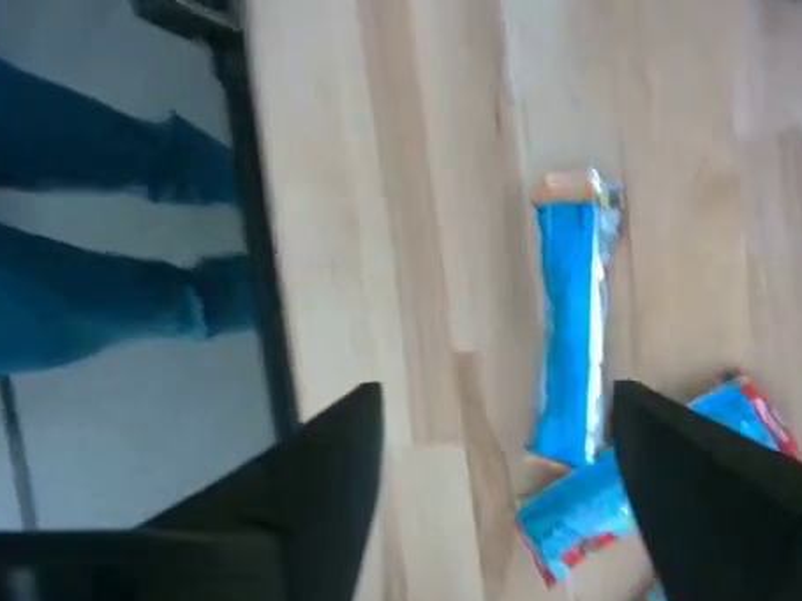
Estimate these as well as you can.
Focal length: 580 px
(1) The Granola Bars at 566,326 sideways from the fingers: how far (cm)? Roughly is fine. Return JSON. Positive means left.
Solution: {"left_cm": -4}
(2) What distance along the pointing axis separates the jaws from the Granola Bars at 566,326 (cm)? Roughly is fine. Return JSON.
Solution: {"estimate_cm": 13}
